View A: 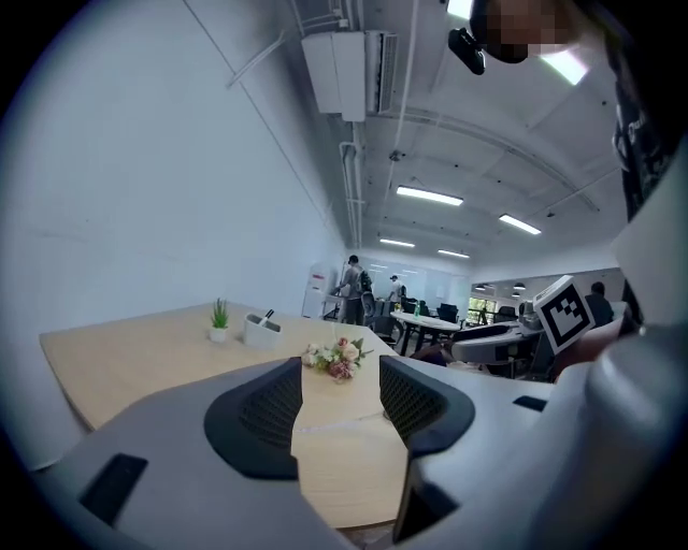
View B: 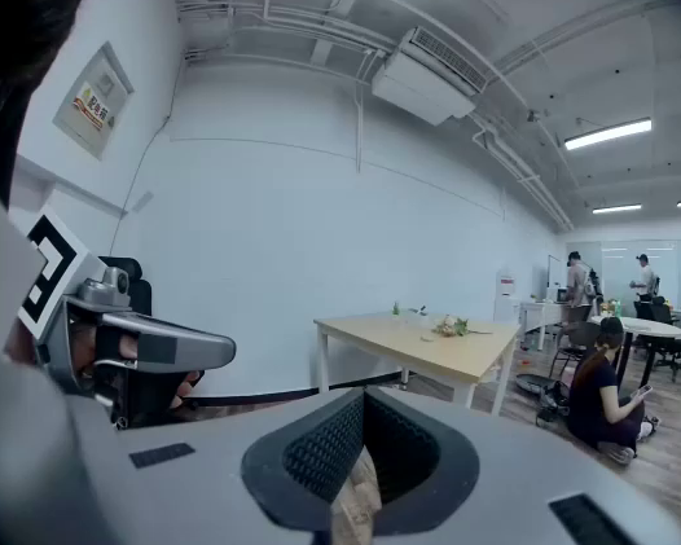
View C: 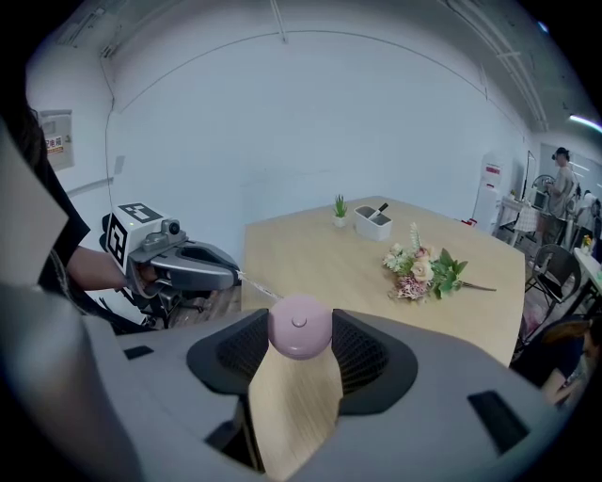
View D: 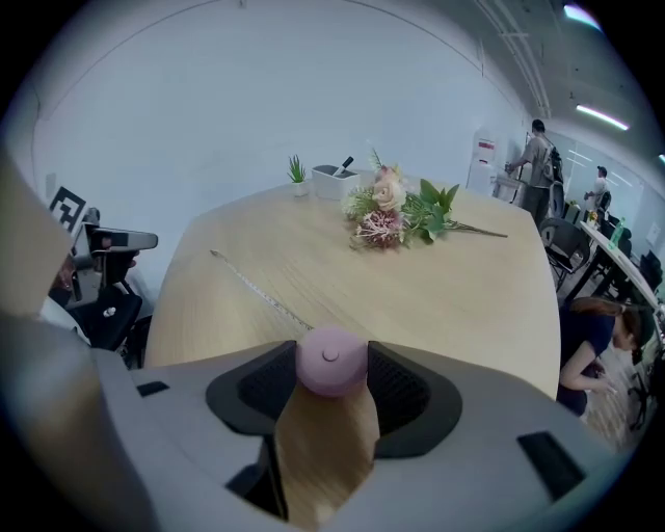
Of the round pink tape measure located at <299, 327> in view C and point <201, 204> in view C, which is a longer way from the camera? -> point <201, 204> in view C
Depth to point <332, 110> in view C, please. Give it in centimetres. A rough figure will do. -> 77 cm
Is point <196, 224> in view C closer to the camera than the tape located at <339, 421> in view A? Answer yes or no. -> no
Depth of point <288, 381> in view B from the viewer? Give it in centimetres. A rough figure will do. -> 147 cm
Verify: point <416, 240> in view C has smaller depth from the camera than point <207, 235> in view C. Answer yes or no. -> yes
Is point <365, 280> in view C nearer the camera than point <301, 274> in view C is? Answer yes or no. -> yes
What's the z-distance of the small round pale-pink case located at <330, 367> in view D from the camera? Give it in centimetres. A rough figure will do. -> 10 cm
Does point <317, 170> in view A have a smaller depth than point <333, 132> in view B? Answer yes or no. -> no
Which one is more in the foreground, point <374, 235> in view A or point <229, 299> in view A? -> point <229, 299> in view A
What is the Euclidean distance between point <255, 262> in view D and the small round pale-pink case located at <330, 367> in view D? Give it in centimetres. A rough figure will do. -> 19 cm
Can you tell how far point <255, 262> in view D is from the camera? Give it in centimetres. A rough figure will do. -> 23 cm
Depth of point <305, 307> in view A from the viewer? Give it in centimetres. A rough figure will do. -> 285 cm
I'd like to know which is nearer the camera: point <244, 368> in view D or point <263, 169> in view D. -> point <244, 368> in view D
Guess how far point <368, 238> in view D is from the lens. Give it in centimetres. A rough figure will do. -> 23 cm
